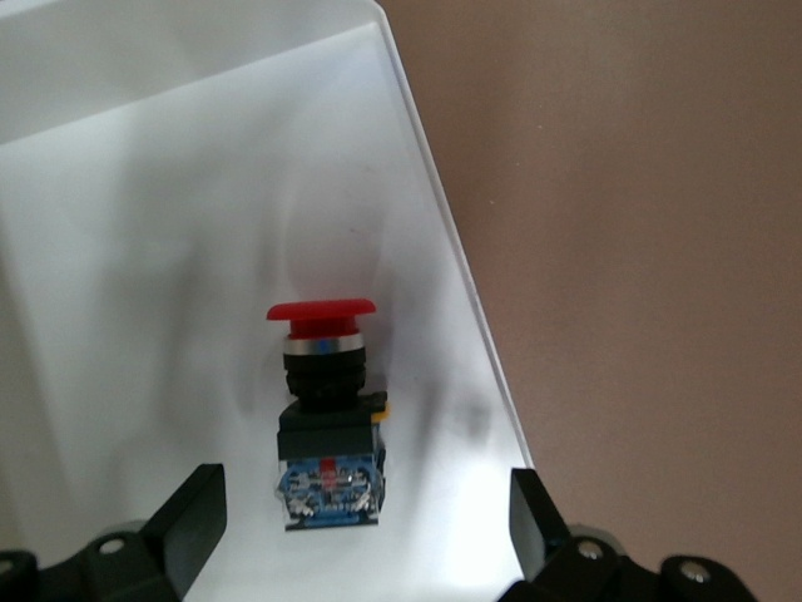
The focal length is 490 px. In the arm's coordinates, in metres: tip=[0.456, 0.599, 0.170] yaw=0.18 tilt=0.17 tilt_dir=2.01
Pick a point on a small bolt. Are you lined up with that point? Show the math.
Small bolt: pixel (692, 570)
Where the gripper would land: (373, 474)
Gap right in the picture ≈ 0.071 m
Gap up in the picture ≈ 0.002 m
Picture right, in the arm's axes = (cos(yaw), sin(yaw)) = (cos(0.18), sin(0.18)) = (0.984, 0.179)
Picture up, in the arm's axes = (-sin(yaw), cos(yaw)) = (-0.179, 0.984)
Move = gap right · picture right + gap up · picture up = 0.071 · (0.984, 0.179) + 0.002 · (-0.179, 0.984) = (0.070, 0.015) m
Goal = tip + move = (0.456, 0.599) + (0.070, 0.015) = (0.526, 0.614) m
Length of the move = √(0.070² + 0.015²) = 0.072 m
Lined up (within 0.02 m)? 0.072 ≥ 0.02, so no
